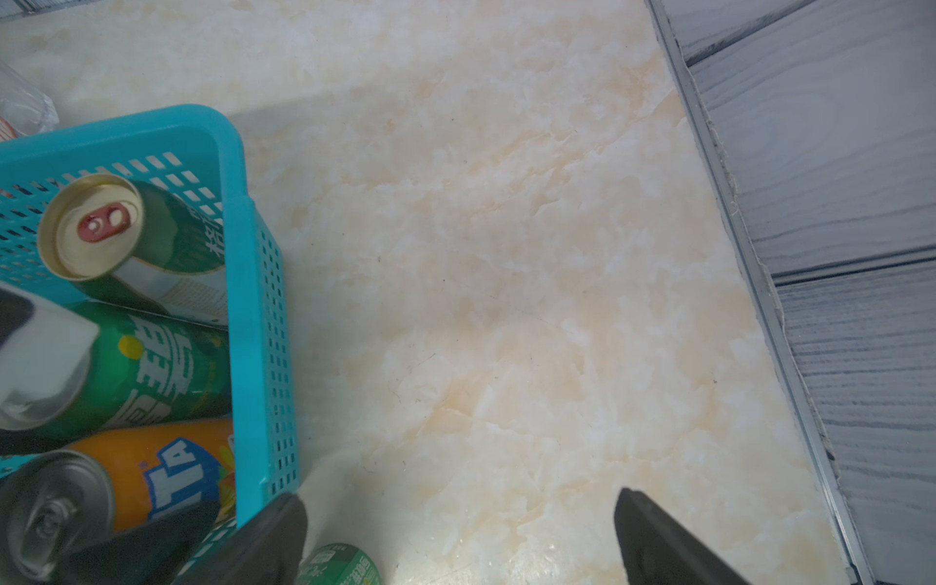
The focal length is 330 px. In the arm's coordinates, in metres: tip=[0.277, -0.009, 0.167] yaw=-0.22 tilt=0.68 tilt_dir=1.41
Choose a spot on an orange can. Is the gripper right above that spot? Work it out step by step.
Orange can: at (151, 456)
Going straight down, the gripper lands at: (472, 429)
Error right in the picture ≈ -0.157 m
Error up in the picture ≈ -0.003 m
Picture right, in the arm's axes = (cos(yaw), sin(yaw)) = (cos(-0.22), sin(-0.22)) = (0.976, -0.218)
Picture up, in the arm's axes = (-sin(yaw), cos(yaw)) = (0.218, 0.976)
Move = error right * picture right + error up * picture up = -0.157 * (0.976, -0.218) + (-0.003) * (0.218, 0.976) = (-0.154, 0.031) m
Goal = tip + move = (0.277, -0.009) + (-0.154, 0.031) = (0.123, 0.022) m
Length of the move = sqrt((-0.154)^2 + 0.031^2) = 0.157 m
Lined up (within 0.02 m)? 0.157 >= 0.02, so no
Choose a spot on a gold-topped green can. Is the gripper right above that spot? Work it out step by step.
Gold-topped green can: at (172, 238)
Going straight down, the gripper lands at: (472, 429)
Error right in the picture ≈ -0.157 m
Error up in the picture ≈ 0.099 m
Picture right, in the arm's axes = (cos(yaw), sin(yaw)) = (cos(-0.22), sin(-0.22)) = (0.976, -0.218)
Picture up, in the arm's axes = (-sin(yaw), cos(yaw)) = (0.218, 0.976)
Move = error right * picture right + error up * picture up = -0.157 * (0.976, -0.218) + 0.099 * (0.218, 0.976) = (-0.132, 0.131) m
Goal = tip + move = (0.277, -0.009) + (-0.132, 0.131) = (0.145, 0.122) m
Length of the move = sqrt((-0.132)^2 + 0.131^2) = 0.186 m
Lined up (within 0.02 m)? 0.186 >= 0.02, so no
